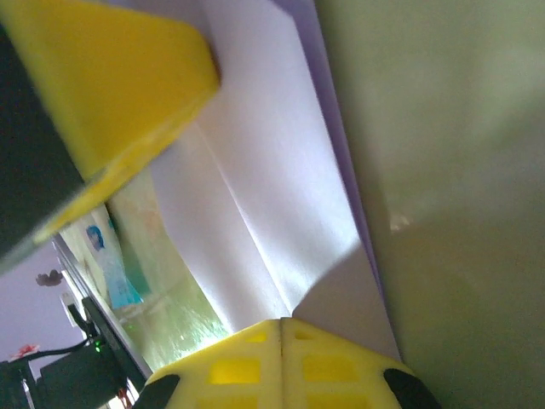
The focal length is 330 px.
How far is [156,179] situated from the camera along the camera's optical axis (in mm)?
137

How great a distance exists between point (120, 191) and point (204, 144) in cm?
10.2

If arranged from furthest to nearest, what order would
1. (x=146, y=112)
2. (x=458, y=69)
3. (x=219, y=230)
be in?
(x=219, y=230)
(x=146, y=112)
(x=458, y=69)

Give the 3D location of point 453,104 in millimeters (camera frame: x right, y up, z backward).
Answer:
(25, 14, -47)

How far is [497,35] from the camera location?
4.1 cm

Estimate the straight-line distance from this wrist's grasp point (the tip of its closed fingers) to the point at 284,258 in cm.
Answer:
2.3

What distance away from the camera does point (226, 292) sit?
118 millimetres

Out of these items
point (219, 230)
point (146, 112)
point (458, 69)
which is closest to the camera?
point (458, 69)

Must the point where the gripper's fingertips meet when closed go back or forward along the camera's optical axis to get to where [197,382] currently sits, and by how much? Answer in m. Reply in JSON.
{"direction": "back", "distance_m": 0.031}

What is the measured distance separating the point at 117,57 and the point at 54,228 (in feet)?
0.154

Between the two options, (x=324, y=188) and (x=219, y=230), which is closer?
(x=324, y=188)

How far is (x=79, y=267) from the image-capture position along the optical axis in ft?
1.378

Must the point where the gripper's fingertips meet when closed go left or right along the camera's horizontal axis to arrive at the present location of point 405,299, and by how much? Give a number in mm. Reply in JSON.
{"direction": "right", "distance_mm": 23}

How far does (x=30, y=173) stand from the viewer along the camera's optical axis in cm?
6.2

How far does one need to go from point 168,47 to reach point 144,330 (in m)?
0.216

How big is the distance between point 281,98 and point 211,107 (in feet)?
0.092

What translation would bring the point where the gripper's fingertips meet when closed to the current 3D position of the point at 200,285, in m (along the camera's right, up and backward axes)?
(-0.032, 0.004, -0.042)

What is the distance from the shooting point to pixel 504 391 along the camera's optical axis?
0.053 meters

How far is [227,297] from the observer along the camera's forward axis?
0.119m

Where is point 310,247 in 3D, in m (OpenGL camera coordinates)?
(0.008, -0.010, -0.078)

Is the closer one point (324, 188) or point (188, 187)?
point (324, 188)

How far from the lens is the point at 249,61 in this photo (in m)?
0.075

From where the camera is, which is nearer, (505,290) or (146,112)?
(505,290)

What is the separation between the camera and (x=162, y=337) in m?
0.204

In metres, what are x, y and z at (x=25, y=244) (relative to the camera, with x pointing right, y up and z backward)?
(-0.052, -0.008, -0.068)

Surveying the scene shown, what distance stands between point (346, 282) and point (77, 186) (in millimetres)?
58
